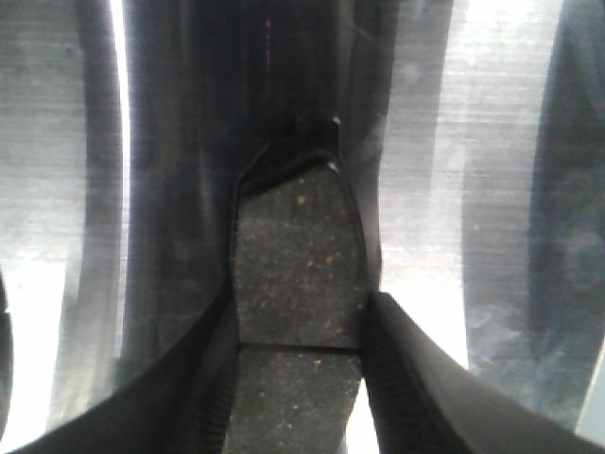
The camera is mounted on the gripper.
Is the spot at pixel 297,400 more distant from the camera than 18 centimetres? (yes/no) no
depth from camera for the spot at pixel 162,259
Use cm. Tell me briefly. The spot at pixel 162,259 appears at a camera distance of 13 centimetres.
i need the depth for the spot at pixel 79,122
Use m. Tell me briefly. The depth of the spot at pixel 79,122 is 0.12 metres.
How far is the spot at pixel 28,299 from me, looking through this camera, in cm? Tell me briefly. Relative to the camera, the spot at pixel 28,299 sits at a depth of 13 centimetres.
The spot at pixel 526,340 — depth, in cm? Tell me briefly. The z-distance from the camera to the spot at pixel 526,340 is 14 centimetres.
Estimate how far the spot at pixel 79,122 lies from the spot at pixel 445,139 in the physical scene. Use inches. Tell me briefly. Between the spot at pixel 445,139 and the spot at pixel 79,122, the distance is 4 inches.
